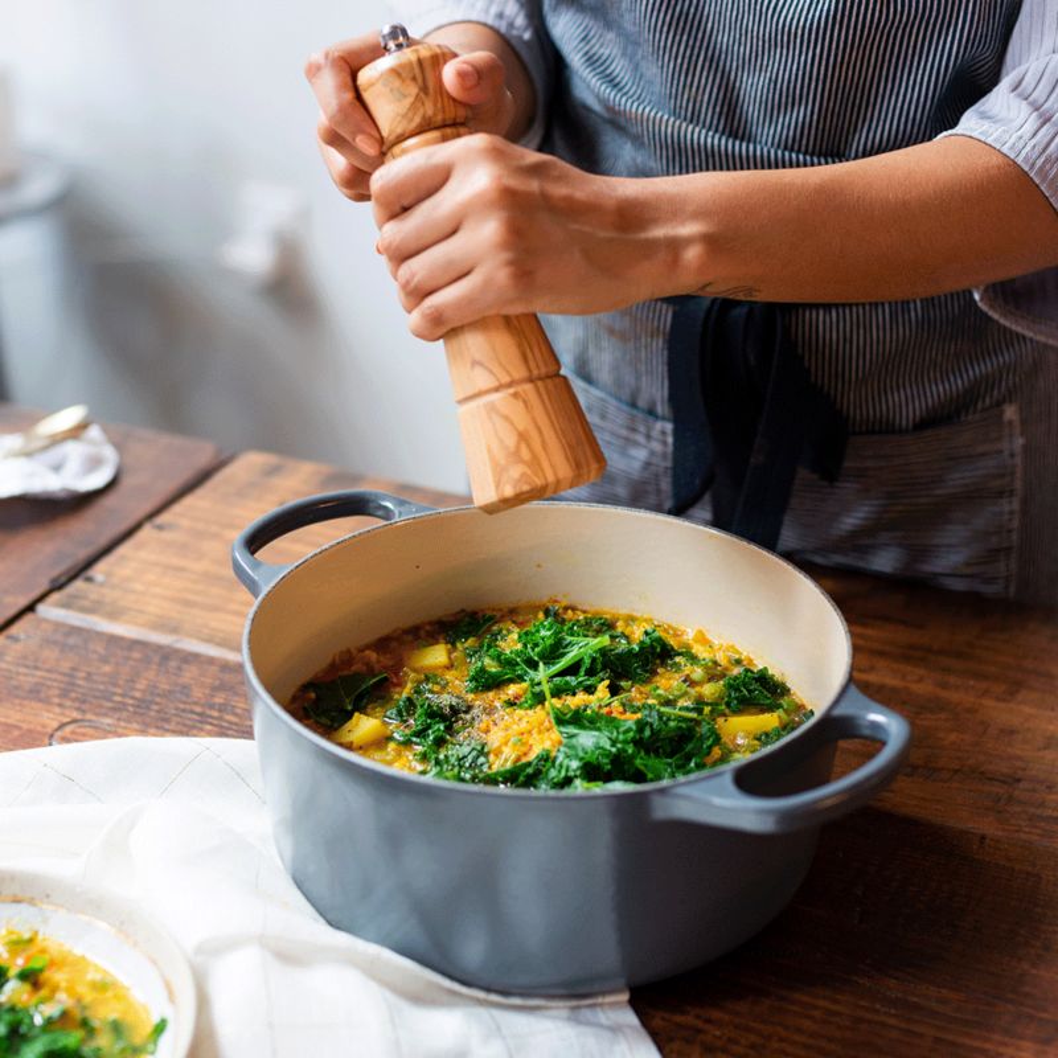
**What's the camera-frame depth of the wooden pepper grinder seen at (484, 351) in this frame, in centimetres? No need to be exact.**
85 centimetres.

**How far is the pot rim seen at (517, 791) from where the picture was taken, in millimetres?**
734 millimetres.

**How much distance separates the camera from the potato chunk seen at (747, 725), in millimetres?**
877 millimetres.

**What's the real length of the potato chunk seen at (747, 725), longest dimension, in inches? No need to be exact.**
1 inch.

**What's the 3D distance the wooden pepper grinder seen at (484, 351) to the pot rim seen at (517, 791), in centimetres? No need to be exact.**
20 centimetres.

